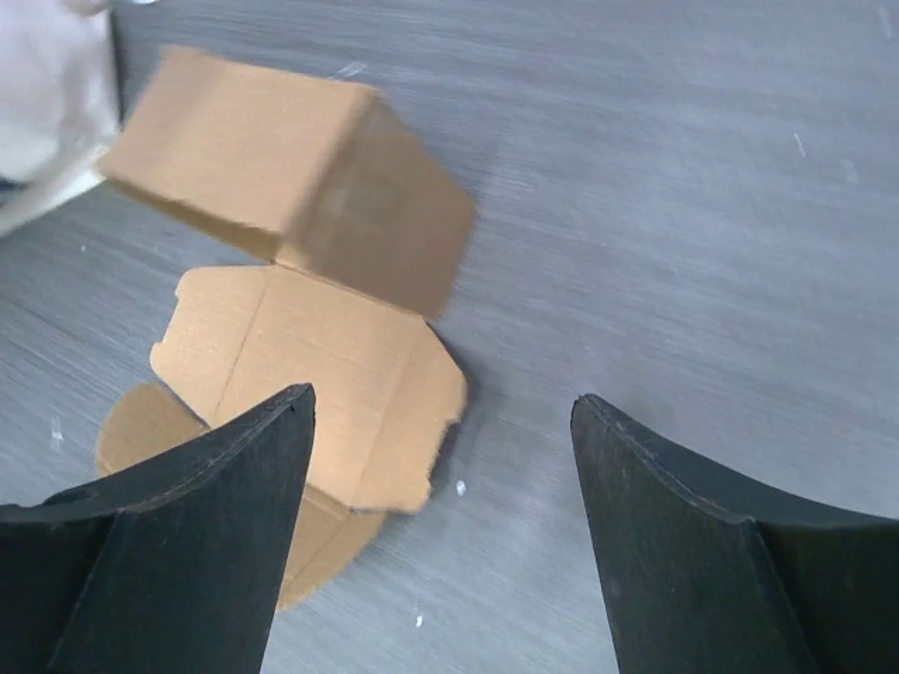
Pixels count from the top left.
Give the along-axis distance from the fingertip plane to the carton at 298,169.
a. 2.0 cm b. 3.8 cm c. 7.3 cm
c
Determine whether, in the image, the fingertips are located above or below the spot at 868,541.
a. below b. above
b
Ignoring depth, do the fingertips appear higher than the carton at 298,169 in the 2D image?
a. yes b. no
b
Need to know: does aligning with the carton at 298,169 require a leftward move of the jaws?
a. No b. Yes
b
